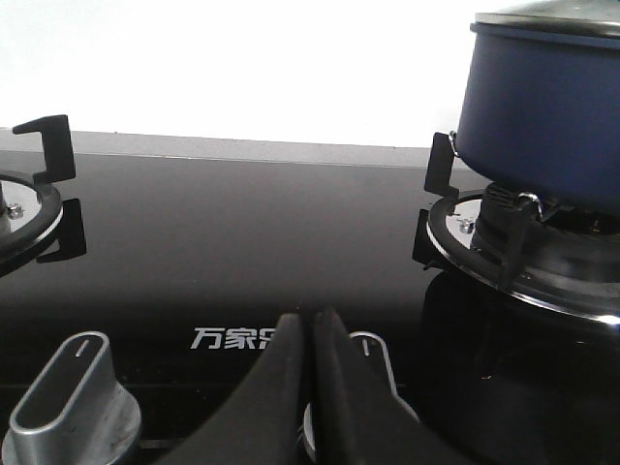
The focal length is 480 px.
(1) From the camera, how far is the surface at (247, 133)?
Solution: roughly 56.1 cm
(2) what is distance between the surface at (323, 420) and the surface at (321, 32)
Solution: roughly 49.2 cm
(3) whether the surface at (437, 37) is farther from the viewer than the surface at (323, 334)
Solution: yes
